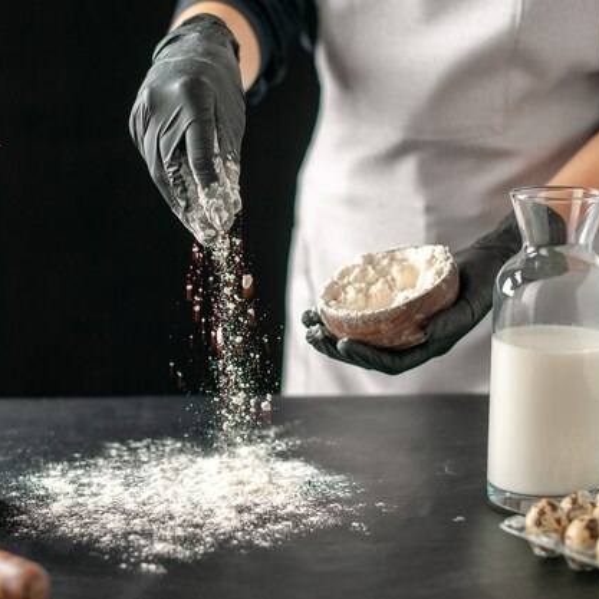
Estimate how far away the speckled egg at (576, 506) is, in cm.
106.8
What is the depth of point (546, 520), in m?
1.060
